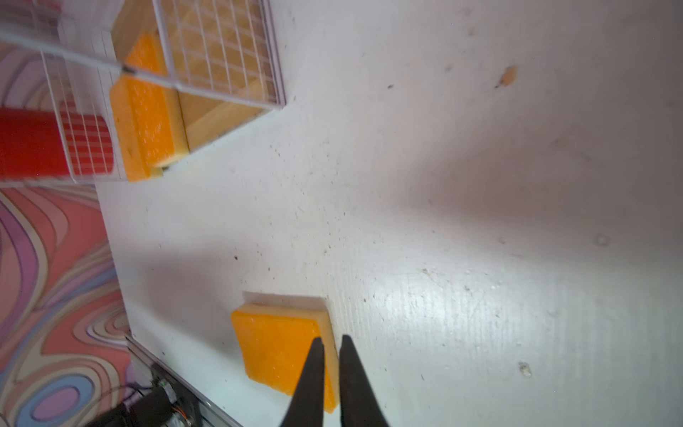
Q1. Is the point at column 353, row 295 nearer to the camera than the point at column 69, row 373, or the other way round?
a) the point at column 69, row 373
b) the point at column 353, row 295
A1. b

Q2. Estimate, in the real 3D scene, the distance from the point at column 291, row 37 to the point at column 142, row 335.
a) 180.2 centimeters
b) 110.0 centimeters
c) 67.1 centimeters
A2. c

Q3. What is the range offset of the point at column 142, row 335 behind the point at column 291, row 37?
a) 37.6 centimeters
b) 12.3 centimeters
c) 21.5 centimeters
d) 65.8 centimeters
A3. a

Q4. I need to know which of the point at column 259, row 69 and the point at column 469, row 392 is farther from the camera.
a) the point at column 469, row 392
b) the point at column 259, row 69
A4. b

